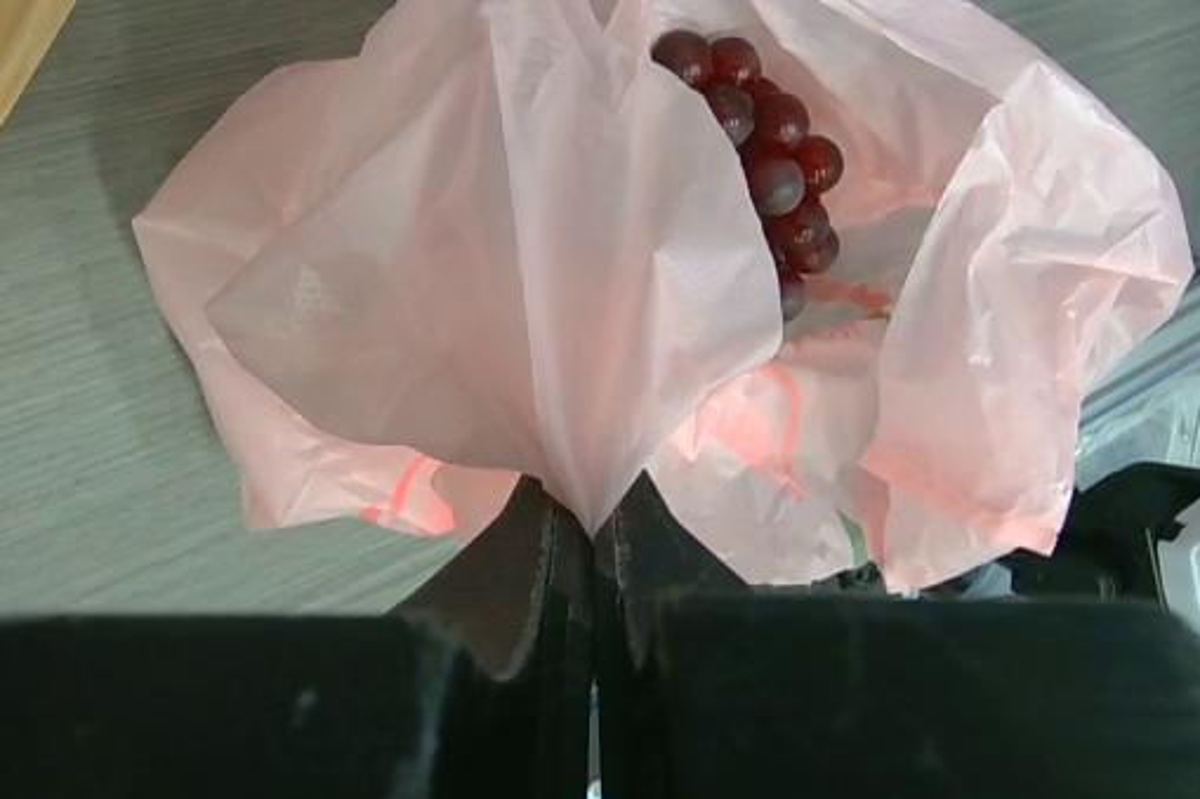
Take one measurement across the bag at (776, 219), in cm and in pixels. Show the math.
Actual size ≈ 34.4 cm
Opposite edges: (190, 153), (1188, 266)
Apparent size = √((1188 - 190)² + (266 - 153)²) = 1004 px
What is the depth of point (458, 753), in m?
0.040
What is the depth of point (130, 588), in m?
0.322
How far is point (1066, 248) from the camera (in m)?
0.309
